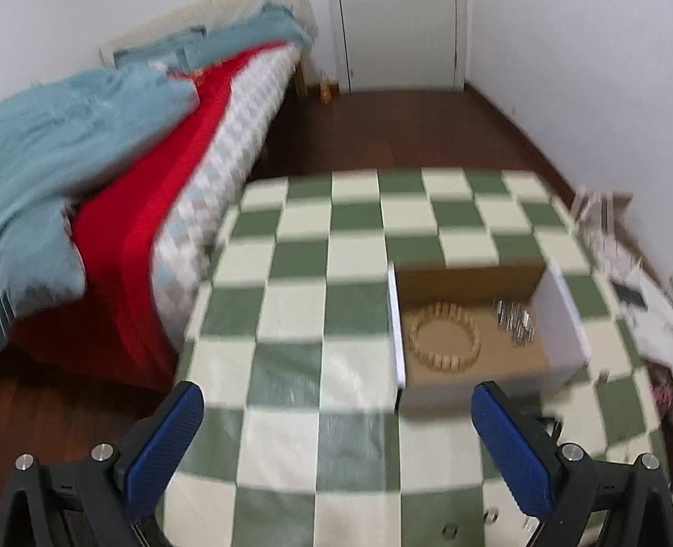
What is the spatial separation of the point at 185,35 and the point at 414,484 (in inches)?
98.98

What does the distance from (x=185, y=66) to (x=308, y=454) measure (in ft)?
6.752

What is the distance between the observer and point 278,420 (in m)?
0.289

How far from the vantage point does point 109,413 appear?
736 mm

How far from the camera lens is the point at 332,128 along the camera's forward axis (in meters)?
1.710

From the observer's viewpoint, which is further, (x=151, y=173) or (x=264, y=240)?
(x=151, y=173)

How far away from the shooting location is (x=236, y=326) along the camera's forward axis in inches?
14.37

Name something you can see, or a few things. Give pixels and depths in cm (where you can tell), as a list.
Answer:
- open cardboard box (566, 321): 25.8 cm
- green-and-white checkered table (312, 331): 35.3 cm
- wooden bead bracelet (446, 340)
- closed door (397, 9)
- silver chain (514, 322)

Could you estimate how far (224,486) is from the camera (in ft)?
0.803

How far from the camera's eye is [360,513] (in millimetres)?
223

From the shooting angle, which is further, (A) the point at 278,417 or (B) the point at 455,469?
(A) the point at 278,417

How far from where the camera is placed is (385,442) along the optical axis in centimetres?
26.6

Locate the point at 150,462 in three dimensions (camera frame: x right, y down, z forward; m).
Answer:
(-0.049, 0.049, 0.064)

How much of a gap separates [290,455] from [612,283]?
844 mm

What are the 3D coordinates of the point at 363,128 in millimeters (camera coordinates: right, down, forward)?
(148, -806, 1675)

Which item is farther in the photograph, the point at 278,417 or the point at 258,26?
the point at 258,26

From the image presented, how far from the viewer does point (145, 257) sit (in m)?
0.418

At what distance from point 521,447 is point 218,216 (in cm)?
56.9
